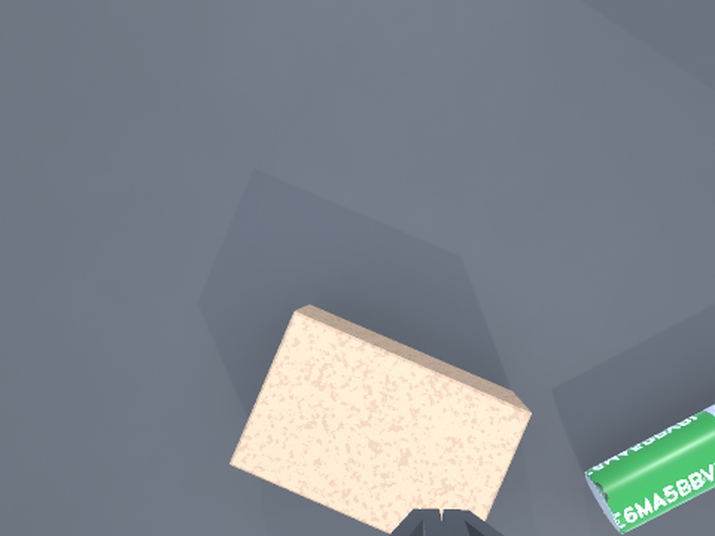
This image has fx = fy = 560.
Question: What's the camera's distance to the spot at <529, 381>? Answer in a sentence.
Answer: The distance from the camera to the spot at <529, 381> is 0.191 m.

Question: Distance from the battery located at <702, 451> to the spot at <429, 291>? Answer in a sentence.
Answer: The distance of the spot at <429, 291> from the battery located at <702, 451> is about 0.099 m.

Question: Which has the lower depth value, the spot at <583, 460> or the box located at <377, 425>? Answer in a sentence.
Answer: Checking the spot at <583, 460> against the box located at <377, 425>, the one with less depth is the box located at <377, 425>.

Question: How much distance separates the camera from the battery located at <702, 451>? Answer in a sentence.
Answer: Judging by eye, the battery located at <702, 451> is 0.168 m from the camera.

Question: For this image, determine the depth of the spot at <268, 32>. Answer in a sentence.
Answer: The camera depth at the spot at <268, 32> is 0.197 m.

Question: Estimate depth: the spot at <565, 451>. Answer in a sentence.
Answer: The spot at <565, 451> appears at a camera distance of 0.190 m.

